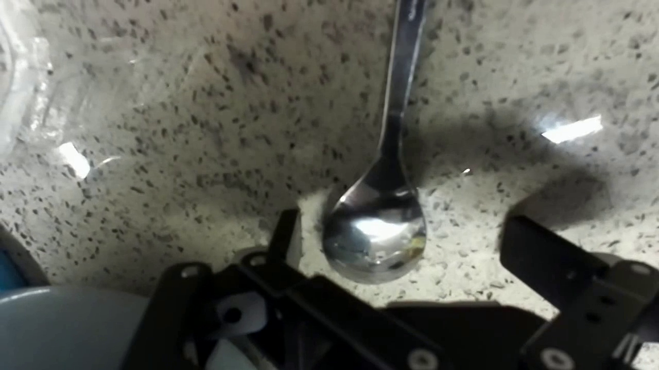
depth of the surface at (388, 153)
The depth is 13.9 centimetres.

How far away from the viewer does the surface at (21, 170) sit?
Roughly 15.8 centimetres from the viewpoint.

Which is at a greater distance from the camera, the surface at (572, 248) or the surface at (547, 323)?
the surface at (572, 248)

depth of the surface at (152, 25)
It's about 12.8 centimetres away.

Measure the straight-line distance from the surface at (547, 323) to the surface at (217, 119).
About 12.0 centimetres, straight-line.

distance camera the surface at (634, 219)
Approximately 14.3 centimetres.

